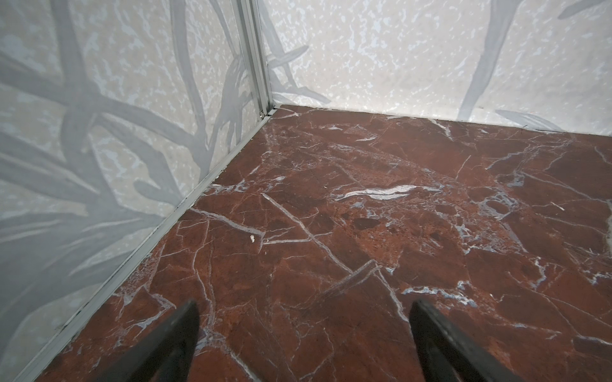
**Between the surface at <543, 17> and the surface at <424, 218>, what's the distance? Report lengths in cm.**
Approximately 30.8 centimetres.

**Distance from camera: which is greater, the surface at <293, 119> or the surface at <458, 239>?**
The surface at <293, 119>.

**I want to know how far the surface at <133, 18> is from the camera. Report lengths in cm.**
Approximately 24.2 centimetres.

**So how far away from us is the surface at <294, 206> in this picture? Report lengths in cm.**
Approximately 25.5 centimetres.

**Relative to the camera, is the surface at <424, 218> farther off than the surface at <543, 17>? Return a boolean.**
False

